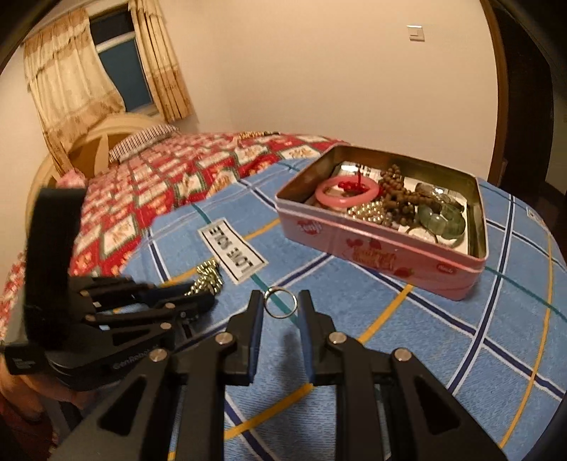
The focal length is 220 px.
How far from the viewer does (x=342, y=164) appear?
0.944ft

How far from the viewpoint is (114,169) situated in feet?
3.87

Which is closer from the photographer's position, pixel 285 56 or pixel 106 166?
pixel 285 56

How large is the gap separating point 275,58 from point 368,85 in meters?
0.77

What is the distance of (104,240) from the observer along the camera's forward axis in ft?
1.07

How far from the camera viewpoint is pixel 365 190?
23.7 cm

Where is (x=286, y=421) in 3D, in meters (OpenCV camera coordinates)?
(0.006, 0.109, 0.099)

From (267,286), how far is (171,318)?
0.280ft

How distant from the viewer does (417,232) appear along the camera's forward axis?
176 mm

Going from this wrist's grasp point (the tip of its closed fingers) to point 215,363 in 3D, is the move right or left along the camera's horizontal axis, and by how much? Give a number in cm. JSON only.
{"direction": "left", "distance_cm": 2.1}

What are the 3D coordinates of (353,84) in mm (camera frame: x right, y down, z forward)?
(461, -953, 1001)

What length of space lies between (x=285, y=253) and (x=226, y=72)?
2.23 meters

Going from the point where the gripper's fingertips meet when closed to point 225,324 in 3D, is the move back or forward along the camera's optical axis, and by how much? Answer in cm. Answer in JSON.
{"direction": "forward", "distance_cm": 3.5}

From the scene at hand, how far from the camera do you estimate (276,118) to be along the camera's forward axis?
5.325ft

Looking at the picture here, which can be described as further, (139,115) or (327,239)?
(139,115)

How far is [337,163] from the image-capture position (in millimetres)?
290

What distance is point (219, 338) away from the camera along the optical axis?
0.07 m

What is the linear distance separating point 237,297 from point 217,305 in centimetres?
2.0

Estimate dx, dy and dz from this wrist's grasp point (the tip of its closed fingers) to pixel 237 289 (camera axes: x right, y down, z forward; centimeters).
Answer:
(-3.6, 0.6, 5.9)

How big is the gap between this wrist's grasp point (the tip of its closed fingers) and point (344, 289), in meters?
0.07

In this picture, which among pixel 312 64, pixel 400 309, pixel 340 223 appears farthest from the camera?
pixel 312 64

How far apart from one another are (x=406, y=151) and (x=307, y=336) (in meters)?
1.36

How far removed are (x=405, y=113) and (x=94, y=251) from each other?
4.676ft

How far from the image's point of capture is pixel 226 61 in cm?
150.3

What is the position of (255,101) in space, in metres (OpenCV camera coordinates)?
(-0.190, -1.260, 1.646)

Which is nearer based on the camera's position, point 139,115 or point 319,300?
point 319,300

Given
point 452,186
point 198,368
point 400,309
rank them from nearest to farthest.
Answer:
point 198,368, point 400,309, point 452,186
